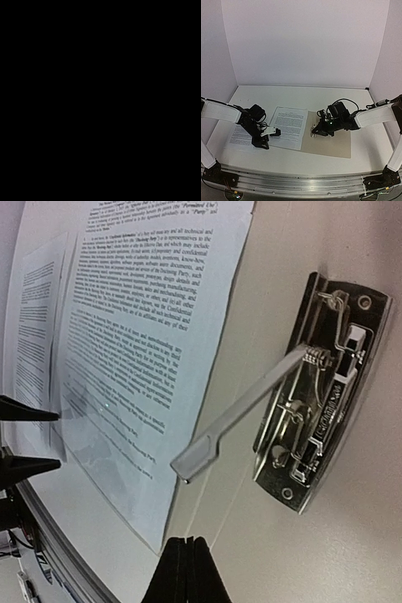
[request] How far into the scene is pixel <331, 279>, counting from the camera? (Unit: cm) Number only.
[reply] 10.2
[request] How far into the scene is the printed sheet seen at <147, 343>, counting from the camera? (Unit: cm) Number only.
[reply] 17.8
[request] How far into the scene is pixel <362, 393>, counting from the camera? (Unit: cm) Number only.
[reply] 10.0
